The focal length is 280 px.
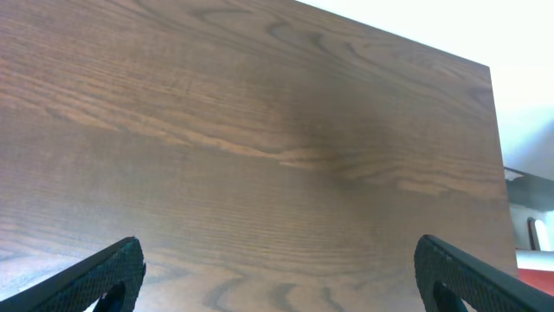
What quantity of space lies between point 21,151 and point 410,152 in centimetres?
63.1

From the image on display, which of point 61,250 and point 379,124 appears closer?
point 61,250

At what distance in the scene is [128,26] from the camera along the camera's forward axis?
46.1 centimetres

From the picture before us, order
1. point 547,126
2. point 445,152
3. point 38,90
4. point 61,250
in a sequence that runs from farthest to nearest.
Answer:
point 547,126
point 445,152
point 38,90
point 61,250

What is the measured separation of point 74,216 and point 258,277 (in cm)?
26.4

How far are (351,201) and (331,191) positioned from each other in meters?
0.039

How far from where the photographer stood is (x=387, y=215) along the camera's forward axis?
0.496 m

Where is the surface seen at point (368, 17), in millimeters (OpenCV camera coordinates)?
(201, -293, 598)

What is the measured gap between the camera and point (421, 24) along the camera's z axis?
0.598 m

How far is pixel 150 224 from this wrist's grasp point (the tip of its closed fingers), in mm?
348

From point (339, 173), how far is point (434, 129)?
0.819 feet

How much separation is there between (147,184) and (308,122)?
0.924 feet

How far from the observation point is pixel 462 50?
0.649 m

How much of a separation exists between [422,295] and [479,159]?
636 millimetres

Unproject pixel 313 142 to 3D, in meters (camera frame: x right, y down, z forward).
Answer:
(0.069, -0.021, 0.496)

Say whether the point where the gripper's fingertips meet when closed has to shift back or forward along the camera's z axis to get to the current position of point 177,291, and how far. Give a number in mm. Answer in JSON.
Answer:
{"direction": "forward", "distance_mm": 282}

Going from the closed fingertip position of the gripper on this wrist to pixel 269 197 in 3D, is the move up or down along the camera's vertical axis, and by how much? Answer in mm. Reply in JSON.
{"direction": "down", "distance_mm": 33}

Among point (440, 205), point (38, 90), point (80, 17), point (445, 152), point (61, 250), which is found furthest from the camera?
point (445, 152)

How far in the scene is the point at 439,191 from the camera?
0.541m

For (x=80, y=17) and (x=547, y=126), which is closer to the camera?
(x=80, y=17)

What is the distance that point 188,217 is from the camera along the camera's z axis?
16.01 inches

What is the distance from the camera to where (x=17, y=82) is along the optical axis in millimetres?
394

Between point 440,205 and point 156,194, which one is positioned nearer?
point 156,194

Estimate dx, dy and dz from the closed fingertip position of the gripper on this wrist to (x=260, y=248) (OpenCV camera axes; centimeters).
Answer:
(-2.0, 10.6, 32.7)

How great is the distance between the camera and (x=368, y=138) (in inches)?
20.85

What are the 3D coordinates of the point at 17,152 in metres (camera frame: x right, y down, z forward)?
(-0.342, -0.003, 0.371)

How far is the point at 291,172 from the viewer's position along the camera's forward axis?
1.538ft
